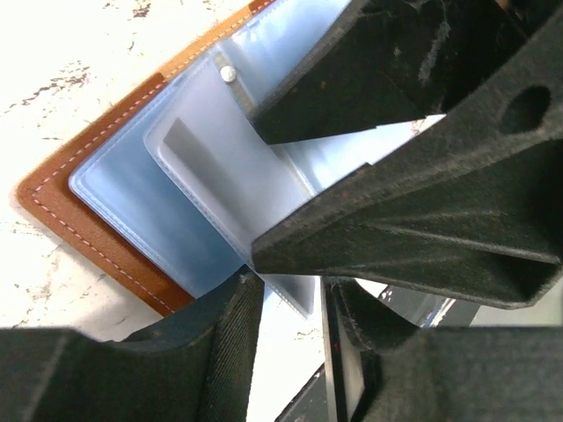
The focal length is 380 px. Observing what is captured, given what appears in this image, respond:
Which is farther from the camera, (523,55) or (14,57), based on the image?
(14,57)

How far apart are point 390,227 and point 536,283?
0.042 m

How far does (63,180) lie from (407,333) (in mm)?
104

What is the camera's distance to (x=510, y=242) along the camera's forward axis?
0.087 metres

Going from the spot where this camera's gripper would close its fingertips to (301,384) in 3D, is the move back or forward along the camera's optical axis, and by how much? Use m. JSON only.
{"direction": "forward", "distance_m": 0.048}

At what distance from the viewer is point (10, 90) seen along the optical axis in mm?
107

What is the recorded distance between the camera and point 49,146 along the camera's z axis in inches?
4.48

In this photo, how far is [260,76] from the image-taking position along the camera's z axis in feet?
0.507

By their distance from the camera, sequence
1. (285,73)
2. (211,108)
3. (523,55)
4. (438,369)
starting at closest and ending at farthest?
(438,369)
(523,55)
(211,108)
(285,73)

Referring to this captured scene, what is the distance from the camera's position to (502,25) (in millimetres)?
110

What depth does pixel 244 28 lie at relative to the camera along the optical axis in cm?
14.9

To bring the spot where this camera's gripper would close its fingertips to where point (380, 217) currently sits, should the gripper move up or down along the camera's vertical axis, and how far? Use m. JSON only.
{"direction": "up", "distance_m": 0.019}

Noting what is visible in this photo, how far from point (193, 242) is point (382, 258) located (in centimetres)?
7.0

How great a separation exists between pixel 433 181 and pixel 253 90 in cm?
9.6

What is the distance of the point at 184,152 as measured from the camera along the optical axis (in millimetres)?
125

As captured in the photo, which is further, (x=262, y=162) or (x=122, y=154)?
(x=262, y=162)

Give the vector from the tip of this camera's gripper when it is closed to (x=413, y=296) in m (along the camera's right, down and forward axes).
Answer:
(0.092, 0.042, 0.119)

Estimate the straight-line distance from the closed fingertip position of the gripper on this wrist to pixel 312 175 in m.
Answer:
0.045

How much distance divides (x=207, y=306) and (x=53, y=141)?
67 millimetres

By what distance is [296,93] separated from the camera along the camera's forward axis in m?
0.139

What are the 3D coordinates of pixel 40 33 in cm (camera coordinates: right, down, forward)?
(-6.6, -4.9, 11.0)

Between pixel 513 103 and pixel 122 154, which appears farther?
pixel 122 154

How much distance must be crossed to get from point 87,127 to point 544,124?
0.390 ft

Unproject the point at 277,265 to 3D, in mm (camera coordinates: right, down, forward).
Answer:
(-1, 16, 110)

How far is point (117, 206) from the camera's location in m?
0.125

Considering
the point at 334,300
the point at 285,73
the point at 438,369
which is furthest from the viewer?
the point at 285,73

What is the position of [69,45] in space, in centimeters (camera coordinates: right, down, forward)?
(-6.1, -4.8, 11.4)
